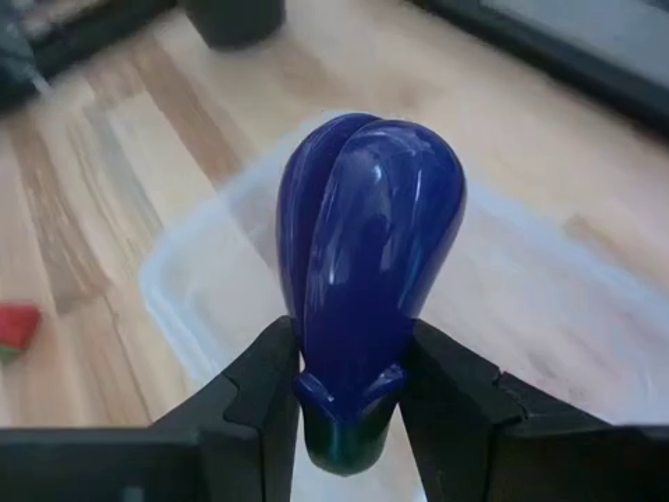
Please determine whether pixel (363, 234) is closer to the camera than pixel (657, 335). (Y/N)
Y.

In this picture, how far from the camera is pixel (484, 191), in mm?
About 277 mm from the camera.

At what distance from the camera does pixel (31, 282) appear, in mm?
Estimated at 303 mm.

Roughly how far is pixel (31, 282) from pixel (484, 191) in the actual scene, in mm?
I get 309 mm.

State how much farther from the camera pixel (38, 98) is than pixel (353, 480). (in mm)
Approximately 230 mm.

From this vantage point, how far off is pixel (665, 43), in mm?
I'd say 306 mm.

